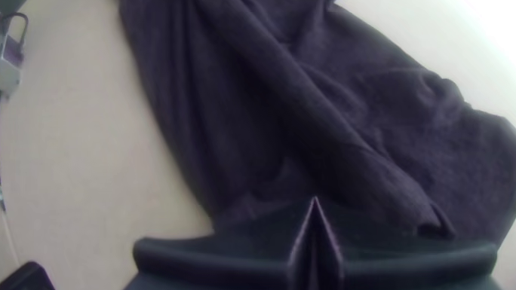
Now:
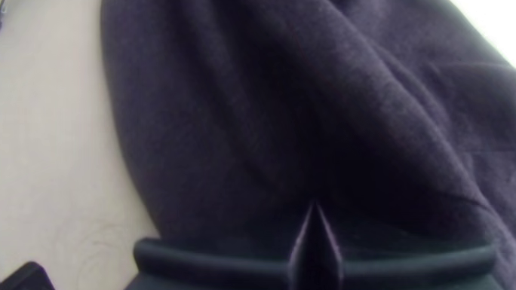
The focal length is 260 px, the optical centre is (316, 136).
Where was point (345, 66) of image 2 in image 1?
[291, 85]
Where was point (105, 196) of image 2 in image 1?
[152, 176]
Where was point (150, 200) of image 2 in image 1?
[185, 173]
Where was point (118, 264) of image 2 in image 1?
[160, 222]
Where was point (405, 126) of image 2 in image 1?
[320, 112]
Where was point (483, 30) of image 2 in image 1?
[405, 44]
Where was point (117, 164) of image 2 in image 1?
[160, 154]
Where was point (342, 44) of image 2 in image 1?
[289, 74]
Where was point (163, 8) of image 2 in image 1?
[182, 53]
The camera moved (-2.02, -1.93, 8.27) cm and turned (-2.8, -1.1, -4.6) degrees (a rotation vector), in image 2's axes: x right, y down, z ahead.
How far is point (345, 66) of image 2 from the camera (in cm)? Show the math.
Match in image 1: (291, 85)
Lens distortion: small
Corrected for the turn = (291, 85) rotated by (2.8, 1.1, 4.6) degrees = (300, 70)
Parallax in x = 300 - 345 = -45 px
Pixels from centre = 300 - 316 = -16 px
Depth = (focal length * move right - pixels from centre * move ahead) / parallax = (260 * (-2.02) - (-16) * 8.27) / (-45) = (-525.2 - (-132.32)) / (-45) = -392.88 / (-45) = 8.7 cm
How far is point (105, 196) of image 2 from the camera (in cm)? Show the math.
Match in image 1: (152, 176)
Lens distortion: too large to triangulate
Estimated depth: about 10.5 cm
